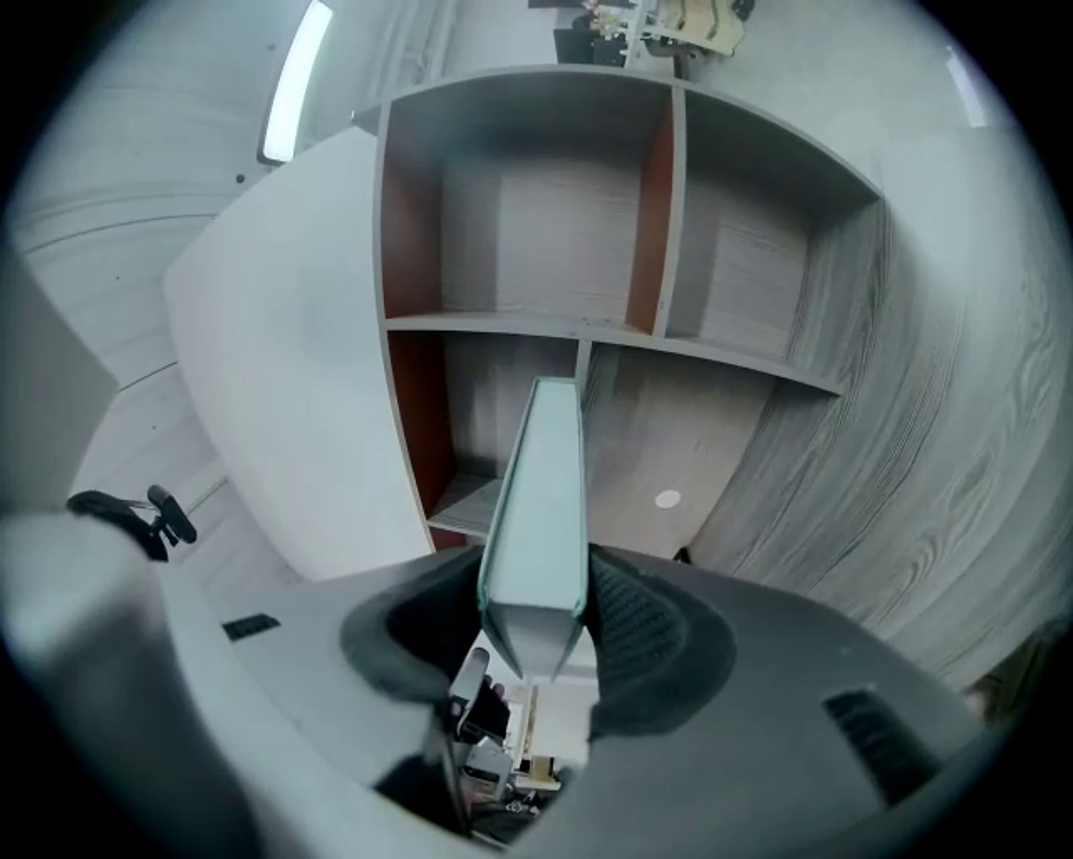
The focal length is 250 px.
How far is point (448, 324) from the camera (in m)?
0.225
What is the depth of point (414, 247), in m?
0.249
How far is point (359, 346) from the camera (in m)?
0.382
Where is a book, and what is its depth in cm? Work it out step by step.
Pixel: (540, 487)
Endpoints: (490, 531), (585, 531)
Size in the image = 585 − 490 = 95 px
Real size ≈ 3.8 cm
Distance = focal length × real size ÷ size in the image = 250 × 3.8 ÷ 95 = 10.0 cm
